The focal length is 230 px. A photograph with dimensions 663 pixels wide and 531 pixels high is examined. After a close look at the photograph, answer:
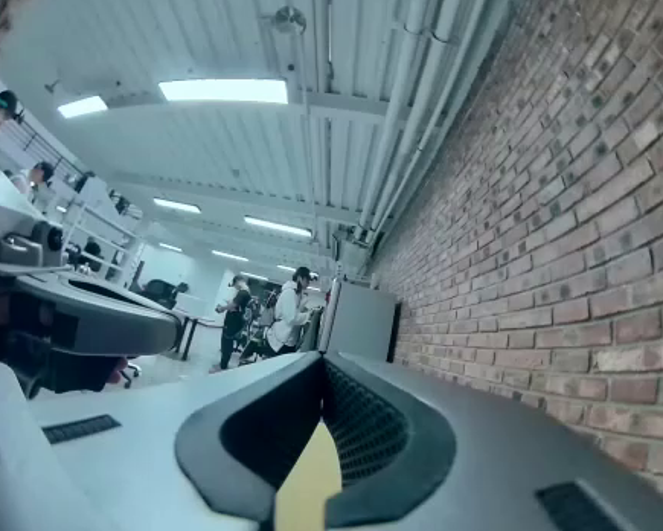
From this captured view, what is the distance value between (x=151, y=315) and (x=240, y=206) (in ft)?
12.85

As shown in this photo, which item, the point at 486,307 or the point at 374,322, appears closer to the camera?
the point at 486,307

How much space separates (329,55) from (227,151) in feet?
6.12

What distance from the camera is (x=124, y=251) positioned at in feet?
12.35

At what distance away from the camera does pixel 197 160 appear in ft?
9.45

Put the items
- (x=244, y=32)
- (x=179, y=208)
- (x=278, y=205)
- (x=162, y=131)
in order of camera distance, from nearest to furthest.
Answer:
(x=244, y=32), (x=162, y=131), (x=278, y=205), (x=179, y=208)

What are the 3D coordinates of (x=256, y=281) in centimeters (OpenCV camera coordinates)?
(-142.7, 32.4, 429.4)

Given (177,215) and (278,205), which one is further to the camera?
(177,215)

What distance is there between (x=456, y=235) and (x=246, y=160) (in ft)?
8.91

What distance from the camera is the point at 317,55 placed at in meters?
1.35

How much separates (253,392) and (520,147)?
106.3cm

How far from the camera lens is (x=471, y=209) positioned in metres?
1.03

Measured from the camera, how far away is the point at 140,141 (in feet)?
8.28

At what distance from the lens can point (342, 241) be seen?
402.0 cm

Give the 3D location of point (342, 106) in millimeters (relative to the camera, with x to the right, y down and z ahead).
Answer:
(97, -1319, 1639)

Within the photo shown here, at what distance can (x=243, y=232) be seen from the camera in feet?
13.90

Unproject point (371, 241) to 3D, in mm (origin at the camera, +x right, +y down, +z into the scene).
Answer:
(617, -360, 3524)

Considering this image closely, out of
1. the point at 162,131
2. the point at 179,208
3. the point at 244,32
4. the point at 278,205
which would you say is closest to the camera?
the point at 244,32

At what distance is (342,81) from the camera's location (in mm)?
1564

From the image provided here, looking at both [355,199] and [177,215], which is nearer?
[355,199]

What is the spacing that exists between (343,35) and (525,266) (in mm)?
1828

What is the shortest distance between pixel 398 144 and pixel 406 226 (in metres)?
0.84

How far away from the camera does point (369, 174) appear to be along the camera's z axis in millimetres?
2614
